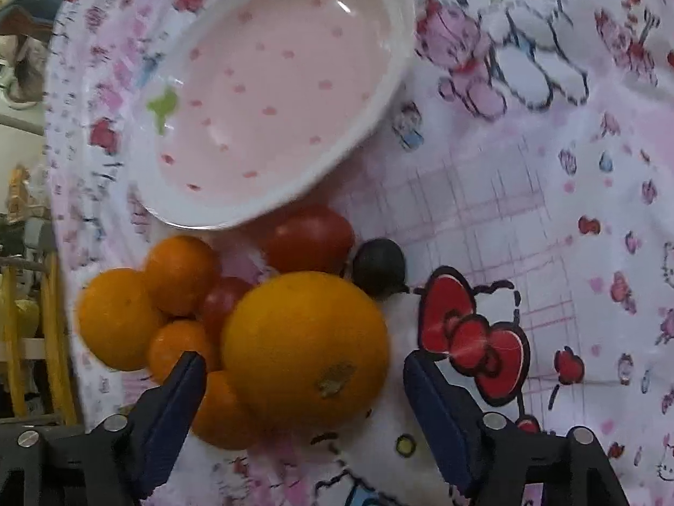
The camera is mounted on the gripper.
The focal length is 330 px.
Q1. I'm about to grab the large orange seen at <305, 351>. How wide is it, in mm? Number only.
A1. 60

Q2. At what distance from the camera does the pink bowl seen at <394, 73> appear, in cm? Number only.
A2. 11.6

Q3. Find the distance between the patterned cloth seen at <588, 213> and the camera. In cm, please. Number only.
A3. 8.6

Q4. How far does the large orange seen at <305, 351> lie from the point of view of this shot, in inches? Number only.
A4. 3.9

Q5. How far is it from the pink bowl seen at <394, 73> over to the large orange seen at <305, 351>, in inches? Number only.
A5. 4.4

